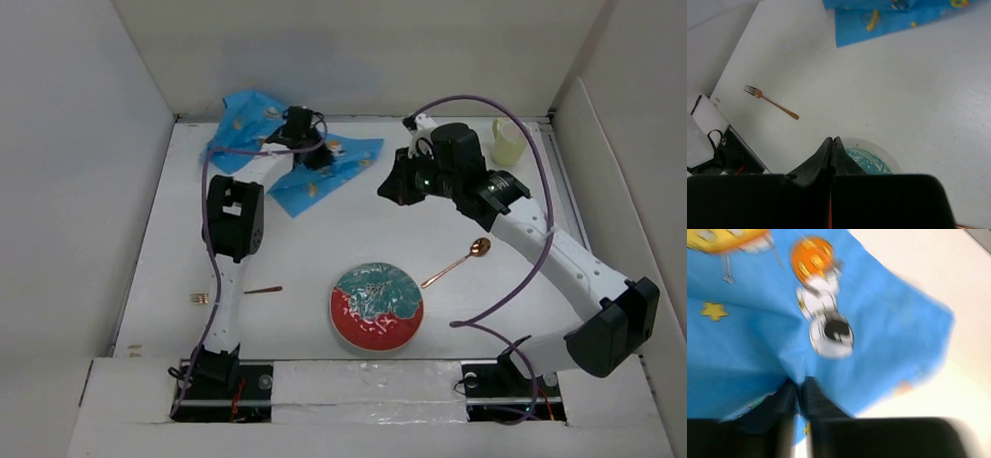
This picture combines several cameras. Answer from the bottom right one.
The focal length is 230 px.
<question>Check whether the end effector's approach axis comes within 3 cm of the placemat @ column 737, row 340.</question>
<answer>nope</answer>
<question>I'd like the distance from the camera to the placemat @ column 737, row 340. [centimetres] Number only.</question>
<answer>14.1</answer>
